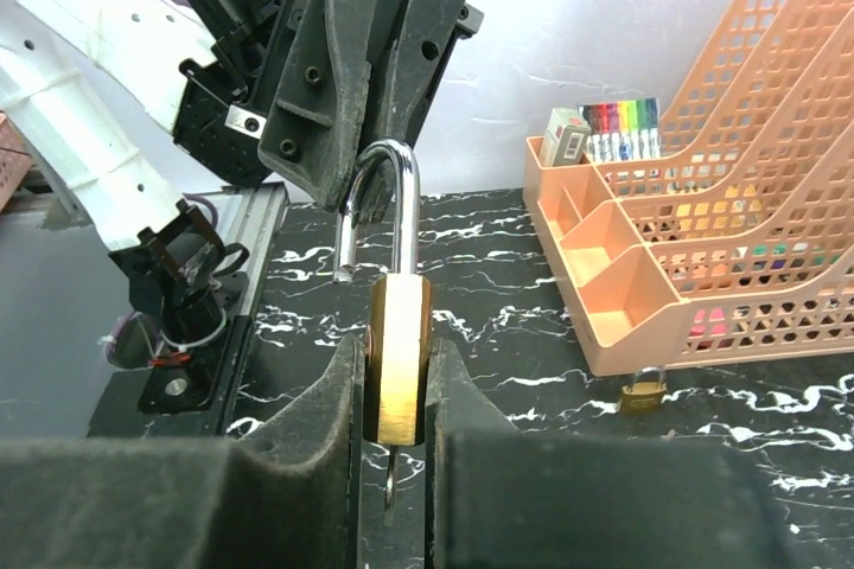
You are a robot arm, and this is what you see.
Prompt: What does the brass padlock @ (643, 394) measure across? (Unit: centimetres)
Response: about 3.8cm

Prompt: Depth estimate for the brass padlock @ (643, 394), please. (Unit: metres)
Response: about 0.433m

